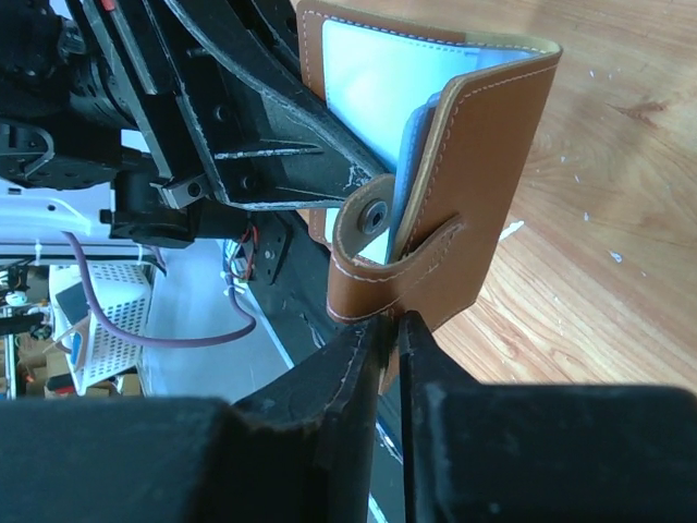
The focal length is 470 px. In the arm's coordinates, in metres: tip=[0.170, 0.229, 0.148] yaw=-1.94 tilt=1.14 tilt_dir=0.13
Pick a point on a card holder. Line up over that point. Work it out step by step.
Card holder: pixel (430, 278)
Where the gripper would land: (467, 310)
Offset right in the picture ≈ 0.014 m, after correcting for the viewing angle (in raw pixels, the point is left of the landing spot)
Offset up in the picture ≈ 0.011 m
Picture right, in the arm's axes = (cos(yaw), sin(yaw)) = (cos(-1.94), sin(-1.94)) = (-0.361, -0.933)
Picture up, in the arm's axes = (-sin(yaw), cos(yaw)) = (0.933, -0.361)
Move = offset right · picture right + offset up · picture up = 0.014 · (-0.361, -0.933) + 0.011 · (0.933, -0.361) = (0.005, -0.017) m
Goal = tip + move = (0.170, 0.229) + (0.005, -0.017) = (0.175, 0.212) m
Length of the move = √(0.005² + (-0.017)²) = 0.018 m
Lined up to begin with (within 0.02 m)? 0.018 < 0.02, so yes
